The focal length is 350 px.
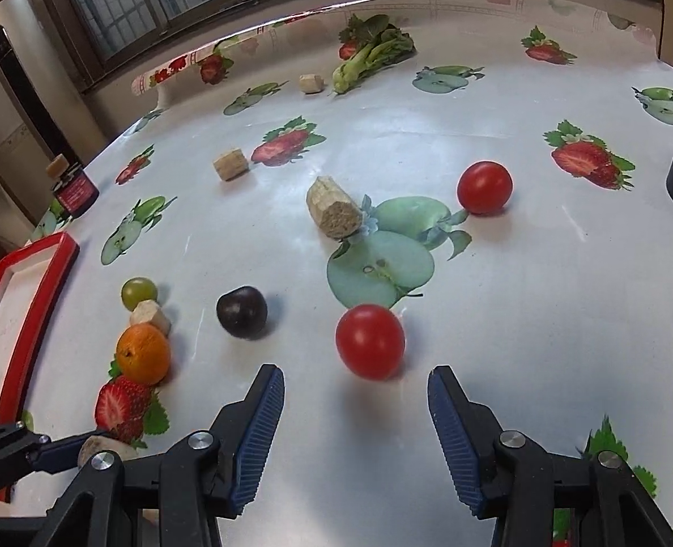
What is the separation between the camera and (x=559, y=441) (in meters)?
0.11

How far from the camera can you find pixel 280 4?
1010 mm

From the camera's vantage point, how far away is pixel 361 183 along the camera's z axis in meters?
0.24

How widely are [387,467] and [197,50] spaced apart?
23.26 inches

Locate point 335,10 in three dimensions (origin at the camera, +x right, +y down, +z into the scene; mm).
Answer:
(-7, -383, 403)

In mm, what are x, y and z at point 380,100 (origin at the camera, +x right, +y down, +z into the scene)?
(43, -178, 326)

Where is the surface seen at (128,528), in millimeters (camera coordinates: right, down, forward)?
(-48, 56, 52)

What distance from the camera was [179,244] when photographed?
0.26m

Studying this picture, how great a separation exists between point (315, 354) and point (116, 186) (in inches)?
16.32

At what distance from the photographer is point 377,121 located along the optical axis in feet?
0.98

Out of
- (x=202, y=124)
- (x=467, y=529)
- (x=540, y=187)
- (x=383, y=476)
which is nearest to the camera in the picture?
(x=467, y=529)

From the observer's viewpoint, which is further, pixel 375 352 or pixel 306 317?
pixel 306 317

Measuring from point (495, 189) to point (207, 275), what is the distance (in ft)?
0.63

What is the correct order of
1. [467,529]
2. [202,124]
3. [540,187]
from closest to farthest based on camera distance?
[467,529]
[540,187]
[202,124]

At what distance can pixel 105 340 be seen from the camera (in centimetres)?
22.3

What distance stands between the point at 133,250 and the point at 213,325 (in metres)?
0.15

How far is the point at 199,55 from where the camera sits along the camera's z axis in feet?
1.44

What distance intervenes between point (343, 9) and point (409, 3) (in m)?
0.10

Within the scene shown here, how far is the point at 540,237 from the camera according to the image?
17.6cm

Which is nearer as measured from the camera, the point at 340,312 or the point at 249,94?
the point at 340,312

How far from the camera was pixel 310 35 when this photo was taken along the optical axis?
0.45 meters

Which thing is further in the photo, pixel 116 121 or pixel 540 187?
pixel 116 121

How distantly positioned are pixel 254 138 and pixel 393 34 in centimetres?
23.7
